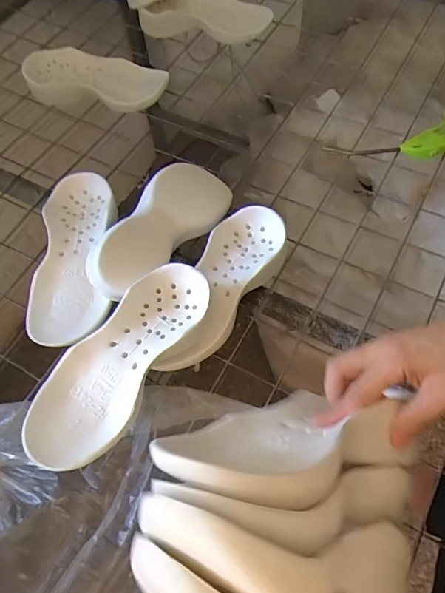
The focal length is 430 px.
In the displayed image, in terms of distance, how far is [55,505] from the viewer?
45.1 centimetres

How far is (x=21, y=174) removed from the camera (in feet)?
2.322

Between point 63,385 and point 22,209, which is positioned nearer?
point 63,385

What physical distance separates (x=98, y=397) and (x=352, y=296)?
530mm

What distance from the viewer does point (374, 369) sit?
32.9cm

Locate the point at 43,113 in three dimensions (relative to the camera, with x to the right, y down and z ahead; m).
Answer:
(-0.334, -0.343, 0.813)

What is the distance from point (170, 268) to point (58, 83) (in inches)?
18.81

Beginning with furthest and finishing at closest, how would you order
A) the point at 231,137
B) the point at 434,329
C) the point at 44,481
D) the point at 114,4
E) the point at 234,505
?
the point at 231,137 > the point at 114,4 > the point at 44,481 > the point at 434,329 > the point at 234,505

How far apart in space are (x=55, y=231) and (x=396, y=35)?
109.6cm

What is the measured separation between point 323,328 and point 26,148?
0.565m

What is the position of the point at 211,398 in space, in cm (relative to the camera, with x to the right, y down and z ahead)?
(-1.3, 11.9, 50.8)

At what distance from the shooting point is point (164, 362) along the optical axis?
0.515 metres

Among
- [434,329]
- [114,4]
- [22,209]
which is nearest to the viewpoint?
[434,329]

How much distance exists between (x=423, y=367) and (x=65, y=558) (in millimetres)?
399

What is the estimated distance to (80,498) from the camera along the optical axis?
464 mm

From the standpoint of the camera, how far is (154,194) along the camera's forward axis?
57.9 centimetres

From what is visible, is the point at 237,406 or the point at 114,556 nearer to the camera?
the point at 114,556

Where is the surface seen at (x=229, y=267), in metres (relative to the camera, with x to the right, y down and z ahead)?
(0.009, -0.038, 0.567)

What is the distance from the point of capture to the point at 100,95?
73.9cm

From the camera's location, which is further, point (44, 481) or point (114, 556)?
point (44, 481)

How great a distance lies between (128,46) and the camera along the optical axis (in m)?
1.030

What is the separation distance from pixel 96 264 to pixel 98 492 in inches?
10.25

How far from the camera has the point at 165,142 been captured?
1560 mm
